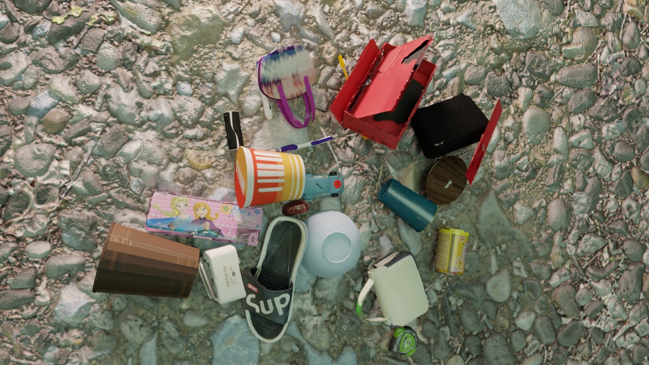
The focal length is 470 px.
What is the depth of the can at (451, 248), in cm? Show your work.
Edge pixels: (454, 228), (448, 274)
Physical size ≈ 10.7 cm
Apparent size = √((454 − 448)² + (274 − 228)²) = 46 px
Depth = focal length × physical size / apparent size = 470 × 10.7 / 46 = 109.3 cm
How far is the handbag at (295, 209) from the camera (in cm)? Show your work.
Edge pixels: (281, 210), (308, 204)
Physical size ≈ 5.6 cm
Apparent size = √((308 − 281)² + (210 − 204)²) = 28 px
Depth = focal length × physical size / apparent size = 470 × 5.6 / 28 = 94.0 cm
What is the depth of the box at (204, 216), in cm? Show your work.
Edge pixels: (148, 210), (262, 226)
Physical size ≈ 23.2 cm
Apparent size = √((262 − 148)² + (226 − 210)²) = 115 px
Depth = focal length × physical size / apparent size = 470 × 23.2 / 115 = 94.8 cm
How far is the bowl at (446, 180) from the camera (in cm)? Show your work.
Edge pixels: (445, 156), (445, 204)
Physical size ≈ 11.2 cm
Apparent size = 204 − 156 = 48 px
Depth = focal length × physical size / apparent size = 470 × 11.2 / 48 = 109.7 cm
